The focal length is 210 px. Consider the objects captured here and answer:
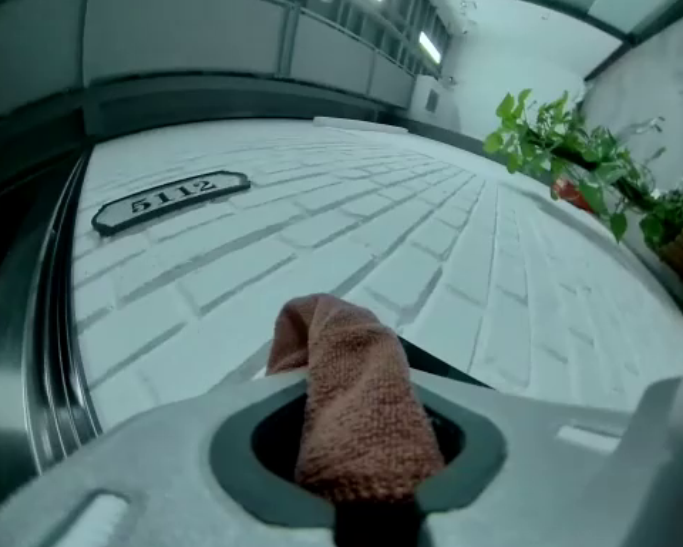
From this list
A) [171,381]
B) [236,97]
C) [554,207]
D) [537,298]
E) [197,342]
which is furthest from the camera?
[236,97]

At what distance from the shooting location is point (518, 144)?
81.6 centimetres

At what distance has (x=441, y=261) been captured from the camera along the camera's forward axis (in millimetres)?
267

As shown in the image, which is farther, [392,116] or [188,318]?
[392,116]

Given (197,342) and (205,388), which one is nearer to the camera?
(205,388)

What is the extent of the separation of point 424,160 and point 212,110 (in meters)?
1.589

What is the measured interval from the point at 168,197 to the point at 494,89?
4.934m

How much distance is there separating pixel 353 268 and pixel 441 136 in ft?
11.551

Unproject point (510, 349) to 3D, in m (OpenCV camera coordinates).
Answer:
(0.163, 0.076, 0.168)

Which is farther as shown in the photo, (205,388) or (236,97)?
(236,97)

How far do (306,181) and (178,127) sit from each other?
1344 mm

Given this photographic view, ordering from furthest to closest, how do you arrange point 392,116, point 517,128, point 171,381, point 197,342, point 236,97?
point 392,116
point 236,97
point 517,128
point 197,342
point 171,381

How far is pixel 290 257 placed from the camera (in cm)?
23.0

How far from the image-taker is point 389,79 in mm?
2194

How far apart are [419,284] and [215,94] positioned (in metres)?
1.961

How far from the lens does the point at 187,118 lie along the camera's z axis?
116.2 centimetres

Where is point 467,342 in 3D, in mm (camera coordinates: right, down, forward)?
(114, 64, 172)

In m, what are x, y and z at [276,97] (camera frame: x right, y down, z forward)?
(-0.620, -1.597, 1.598)

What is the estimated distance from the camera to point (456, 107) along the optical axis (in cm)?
297.2

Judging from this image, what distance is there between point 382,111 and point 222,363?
385.2cm

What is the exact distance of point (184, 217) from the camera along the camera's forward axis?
263 millimetres

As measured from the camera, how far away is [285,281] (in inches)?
7.93

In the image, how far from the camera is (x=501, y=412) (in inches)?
2.08
